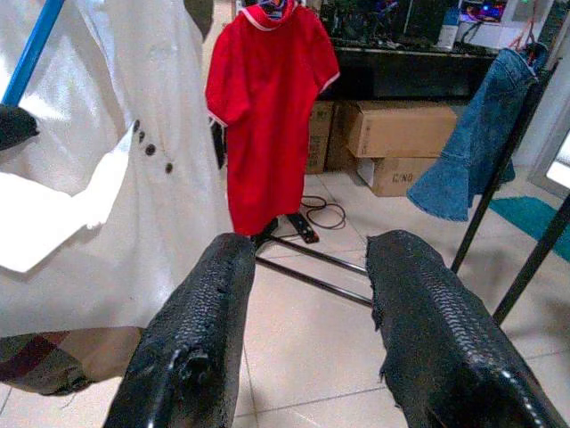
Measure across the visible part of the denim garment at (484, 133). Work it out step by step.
True size ≈ 42.3 cm
Edge pixels: (431, 214), (543, 45)
Apparent size = √((543 − 431)² + (214 − 45)²) = 203 px
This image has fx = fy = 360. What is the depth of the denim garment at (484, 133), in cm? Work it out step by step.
Distance from the camera = focal length × true size ÷ apparent size = 360 × 42.3 ÷ 203 = 75.0 cm
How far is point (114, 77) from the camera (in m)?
0.273
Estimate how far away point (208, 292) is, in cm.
6.9
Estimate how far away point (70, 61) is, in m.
0.241
